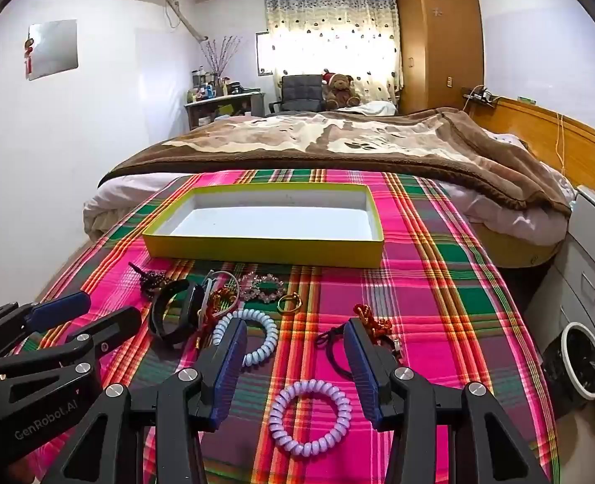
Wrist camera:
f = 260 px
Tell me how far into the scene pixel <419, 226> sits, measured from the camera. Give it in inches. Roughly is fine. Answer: Looks like 13 in.
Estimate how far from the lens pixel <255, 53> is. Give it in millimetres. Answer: Its depth is about 2218 mm.
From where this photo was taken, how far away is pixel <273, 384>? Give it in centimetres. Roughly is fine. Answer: Around 16 cm.
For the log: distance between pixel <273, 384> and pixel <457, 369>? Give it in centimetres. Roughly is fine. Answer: Approximately 14 cm.
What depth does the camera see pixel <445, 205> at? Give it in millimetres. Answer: I'd say 371 mm.
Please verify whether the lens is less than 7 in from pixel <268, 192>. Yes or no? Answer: No
